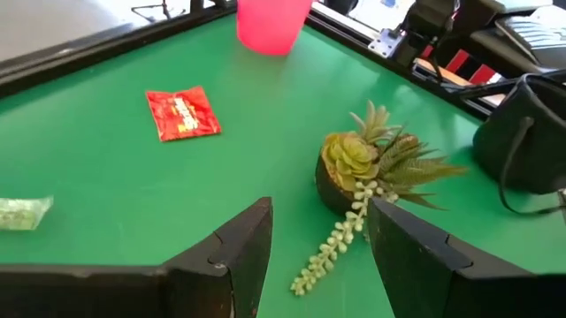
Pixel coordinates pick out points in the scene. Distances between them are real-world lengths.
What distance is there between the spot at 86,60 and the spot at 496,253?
59.9 cm
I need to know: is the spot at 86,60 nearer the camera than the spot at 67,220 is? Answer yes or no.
no
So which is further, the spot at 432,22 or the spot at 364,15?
the spot at 364,15
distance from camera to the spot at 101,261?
23.7 cm
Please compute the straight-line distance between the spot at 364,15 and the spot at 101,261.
333.8 cm
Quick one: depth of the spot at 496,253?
37.5 cm
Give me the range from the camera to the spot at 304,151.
39.3 cm
